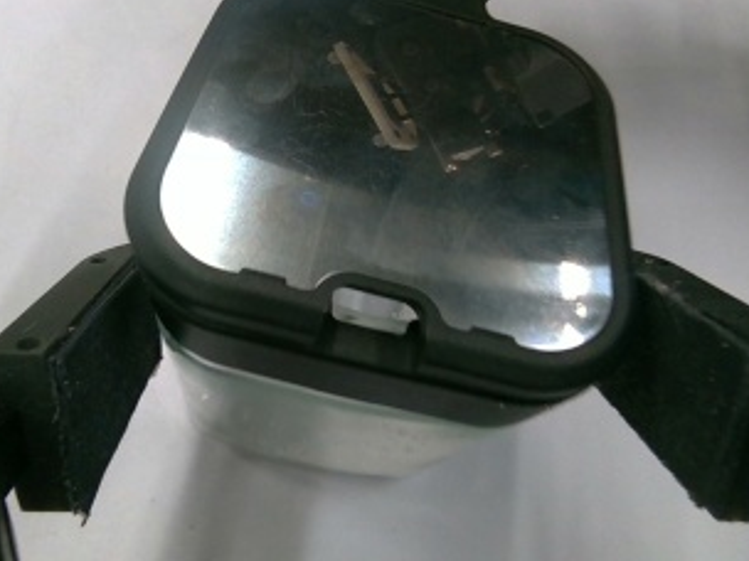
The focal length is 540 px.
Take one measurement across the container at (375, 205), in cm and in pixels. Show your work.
Actual size ≈ 6.6 cm
Opposite edges: (134, 175), (629, 298)
Apparent size = sqrt((629 - 134)^2 + (298 - 175)^2) = 510 px
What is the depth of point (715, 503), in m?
0.071
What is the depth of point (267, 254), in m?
0.073
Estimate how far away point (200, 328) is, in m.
0.066
